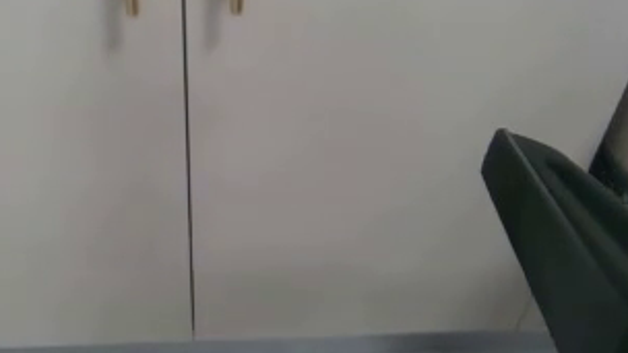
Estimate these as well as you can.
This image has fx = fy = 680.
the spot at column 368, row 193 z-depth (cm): 66.1
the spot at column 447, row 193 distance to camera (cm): 67.7
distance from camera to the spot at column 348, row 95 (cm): 58.2
